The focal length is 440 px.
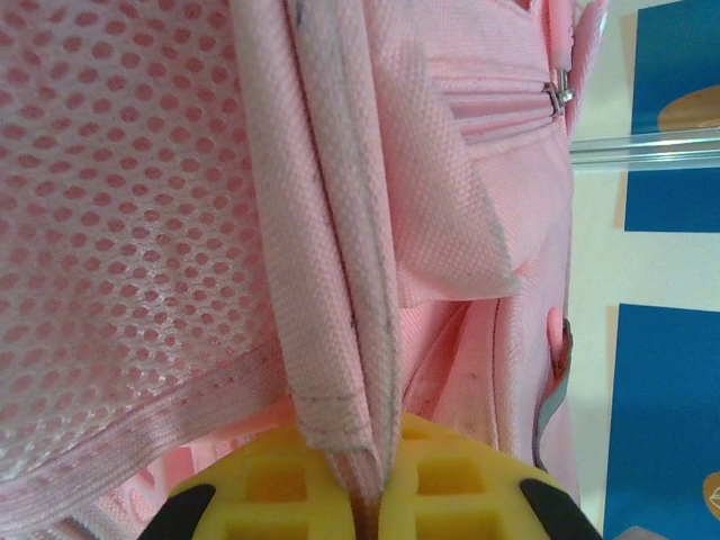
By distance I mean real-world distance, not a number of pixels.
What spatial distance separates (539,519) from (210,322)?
0.186 ft

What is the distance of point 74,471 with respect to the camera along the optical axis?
0.071 m

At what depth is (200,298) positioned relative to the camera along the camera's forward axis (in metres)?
0.074

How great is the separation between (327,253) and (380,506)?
0.035 meters

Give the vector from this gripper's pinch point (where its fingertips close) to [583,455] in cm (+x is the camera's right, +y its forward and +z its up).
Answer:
(30.9, 51.9, -22.4)

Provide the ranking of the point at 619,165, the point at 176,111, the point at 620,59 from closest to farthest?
the point at 176,111
the point at 620,59
the point at 619,165

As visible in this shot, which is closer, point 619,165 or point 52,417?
point 52,417

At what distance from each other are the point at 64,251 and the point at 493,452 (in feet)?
0.244

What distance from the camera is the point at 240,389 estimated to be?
0.078 meters

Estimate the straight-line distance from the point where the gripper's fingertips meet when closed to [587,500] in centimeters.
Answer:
65.4

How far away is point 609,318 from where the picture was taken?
636mm

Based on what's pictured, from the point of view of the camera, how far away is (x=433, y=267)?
0.081 meters

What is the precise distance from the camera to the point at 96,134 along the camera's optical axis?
61 mm

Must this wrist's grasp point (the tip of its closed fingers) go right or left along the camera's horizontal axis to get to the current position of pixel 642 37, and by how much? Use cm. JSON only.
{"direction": "right", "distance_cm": 30.3}

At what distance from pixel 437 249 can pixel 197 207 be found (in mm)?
41

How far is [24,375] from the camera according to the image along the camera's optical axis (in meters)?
0.067

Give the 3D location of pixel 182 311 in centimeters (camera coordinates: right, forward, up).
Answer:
(-3.0, 7.4, -0.7)

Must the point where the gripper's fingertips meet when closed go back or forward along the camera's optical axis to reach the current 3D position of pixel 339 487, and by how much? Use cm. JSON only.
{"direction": "back", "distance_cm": 3.2}

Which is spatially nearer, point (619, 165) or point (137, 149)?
point (137, 149)

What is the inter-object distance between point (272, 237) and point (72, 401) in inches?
1.75

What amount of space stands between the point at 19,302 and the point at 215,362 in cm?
3.0

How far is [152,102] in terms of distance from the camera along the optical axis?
6.1 centimetres

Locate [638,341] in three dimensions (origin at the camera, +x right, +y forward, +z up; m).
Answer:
(0.389, 0.614, -0.101)

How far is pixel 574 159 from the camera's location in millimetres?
696

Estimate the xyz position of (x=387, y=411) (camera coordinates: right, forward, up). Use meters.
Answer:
(0.004, 0.063, -0.020)

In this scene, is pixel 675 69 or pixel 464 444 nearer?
pixel 464 444

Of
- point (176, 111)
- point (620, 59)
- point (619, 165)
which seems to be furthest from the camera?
point (619, 165)
